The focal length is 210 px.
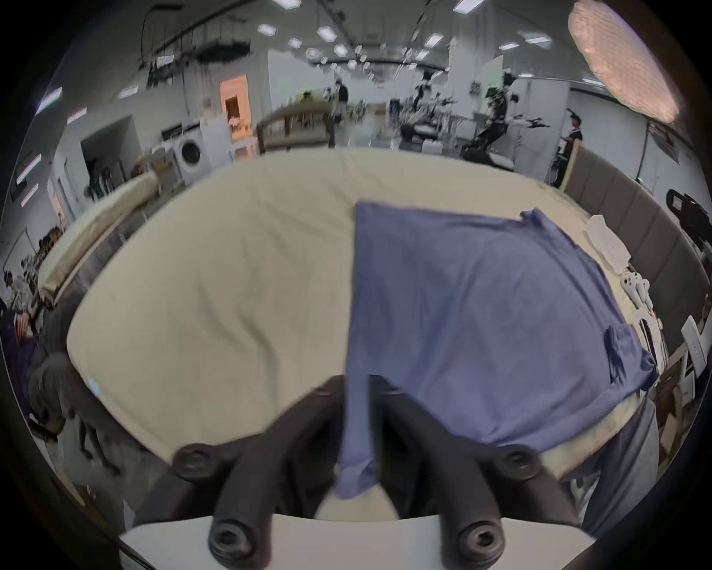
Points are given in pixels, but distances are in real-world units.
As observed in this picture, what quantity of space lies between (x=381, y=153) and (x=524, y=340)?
0.88 m

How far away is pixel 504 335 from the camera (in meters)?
0.23

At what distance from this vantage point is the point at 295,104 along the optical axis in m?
1.37

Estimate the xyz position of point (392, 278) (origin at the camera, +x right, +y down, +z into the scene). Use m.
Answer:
(0.051, -0.010, 0.289)

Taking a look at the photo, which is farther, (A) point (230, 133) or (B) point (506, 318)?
(A) point (230, 133)

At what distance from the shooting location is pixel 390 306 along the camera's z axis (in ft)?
0.84

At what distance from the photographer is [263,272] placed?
29.7 cm

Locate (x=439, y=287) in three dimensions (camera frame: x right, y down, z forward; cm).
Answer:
(11.6, 0.3, 27.8)

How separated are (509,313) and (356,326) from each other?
21.9 centimetres

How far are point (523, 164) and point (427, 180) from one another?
328.7 centimetres

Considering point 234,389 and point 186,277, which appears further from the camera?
point 186,277

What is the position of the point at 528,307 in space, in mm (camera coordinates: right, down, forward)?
(267, 35, 253)

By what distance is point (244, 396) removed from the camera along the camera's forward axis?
0.18m

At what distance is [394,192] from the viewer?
0.48 meters

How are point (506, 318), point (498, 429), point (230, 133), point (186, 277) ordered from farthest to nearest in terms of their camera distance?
point (230, 133), point (186, 277), point (506, 318), point (498, 429)

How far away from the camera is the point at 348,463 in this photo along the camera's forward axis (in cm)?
14.2

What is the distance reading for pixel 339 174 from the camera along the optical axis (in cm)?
57.5

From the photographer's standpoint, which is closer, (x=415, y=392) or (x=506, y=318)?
(x=415, y=392)

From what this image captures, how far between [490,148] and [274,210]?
3114 mm

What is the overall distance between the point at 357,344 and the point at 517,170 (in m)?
3.89

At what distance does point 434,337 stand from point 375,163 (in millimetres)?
662

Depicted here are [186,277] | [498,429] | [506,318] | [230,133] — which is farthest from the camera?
[230,133]

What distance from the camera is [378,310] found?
0.25 m
